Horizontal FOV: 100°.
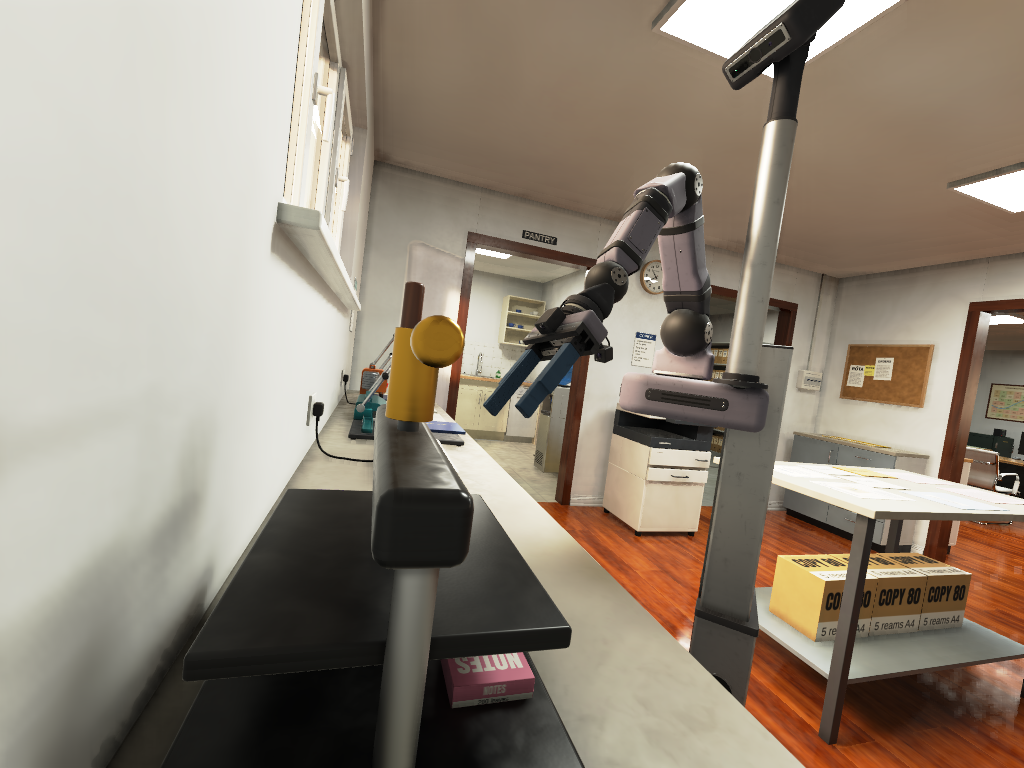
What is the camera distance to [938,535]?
353.3 centimetres

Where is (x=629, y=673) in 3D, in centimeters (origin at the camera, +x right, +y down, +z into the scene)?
(13.3, 32.8, 49.0)

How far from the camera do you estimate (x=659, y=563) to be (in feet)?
9.342

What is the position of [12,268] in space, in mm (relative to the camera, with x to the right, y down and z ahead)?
(-223, -51, 193)

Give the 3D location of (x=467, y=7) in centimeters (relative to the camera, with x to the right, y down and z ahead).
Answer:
(-16.9, -142.7, 163.9)

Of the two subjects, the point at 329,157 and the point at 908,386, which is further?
the point at 908,386

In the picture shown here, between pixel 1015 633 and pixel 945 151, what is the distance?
2.749 meters

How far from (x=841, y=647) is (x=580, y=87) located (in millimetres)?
2503

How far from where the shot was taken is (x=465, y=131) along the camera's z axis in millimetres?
2549

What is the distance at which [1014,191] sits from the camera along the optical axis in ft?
7.729

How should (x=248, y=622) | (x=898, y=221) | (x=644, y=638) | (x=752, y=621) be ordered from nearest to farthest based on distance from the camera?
1. (x=248, y=622)
2. (x=644, y=638)
3. (x=752, y=621)
4. (x=898, y=221)

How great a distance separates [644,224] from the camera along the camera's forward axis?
0.726 metres

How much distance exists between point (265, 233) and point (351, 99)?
174.3 centimetres

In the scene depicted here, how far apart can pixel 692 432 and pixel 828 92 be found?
7.379 ft

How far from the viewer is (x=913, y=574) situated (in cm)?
193.4

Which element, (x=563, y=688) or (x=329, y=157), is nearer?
(x=563, y=688)

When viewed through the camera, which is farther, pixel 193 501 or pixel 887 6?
pixel 887 6

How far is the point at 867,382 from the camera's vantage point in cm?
416.1

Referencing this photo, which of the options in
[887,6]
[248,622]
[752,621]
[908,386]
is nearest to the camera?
[248,622]

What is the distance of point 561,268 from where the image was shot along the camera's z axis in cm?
574.7

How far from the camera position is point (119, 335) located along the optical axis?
27.8 cm

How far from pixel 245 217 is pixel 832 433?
537.8 centimetres

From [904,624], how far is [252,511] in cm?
262.9
